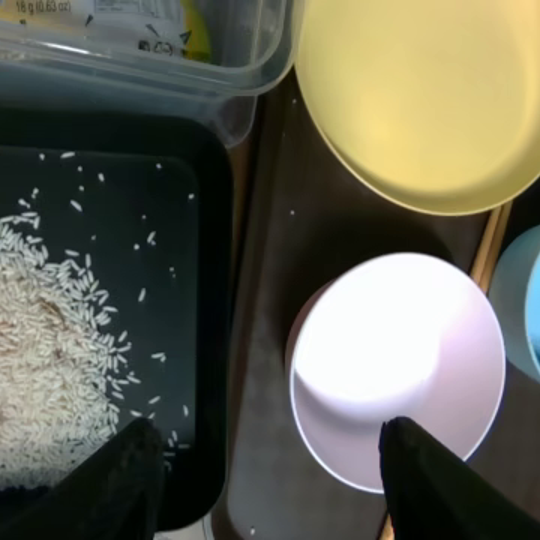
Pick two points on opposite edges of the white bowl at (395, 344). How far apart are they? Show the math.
True size: about 12.1 cm
Edges: (293, 409), (498, 327)
Size in the image = sqrt((498 - 293)^2 + (409 - 327)^2) = 221 px
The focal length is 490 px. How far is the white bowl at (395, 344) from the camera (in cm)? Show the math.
Distance = focal length * true size / size in the image = 490 * 12.1 / 221 = 26.8 cm
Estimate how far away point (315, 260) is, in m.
0.275
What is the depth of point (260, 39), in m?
0.165
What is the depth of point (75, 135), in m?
0.225
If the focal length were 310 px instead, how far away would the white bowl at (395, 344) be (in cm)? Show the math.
Distance = focal length * true size / size in the image = 310 * 12.1 / 221 = 17.0 cm
